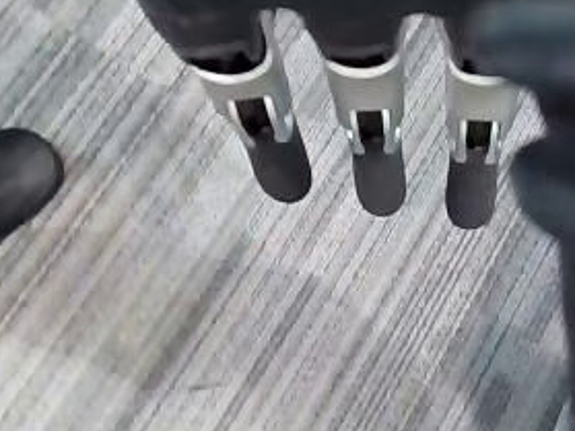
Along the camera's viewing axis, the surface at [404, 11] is 0.080 meters out.
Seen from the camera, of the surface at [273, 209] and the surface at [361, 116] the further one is the surface at [273, 209].
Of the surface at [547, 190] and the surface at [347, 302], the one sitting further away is the surface at [347, 302].
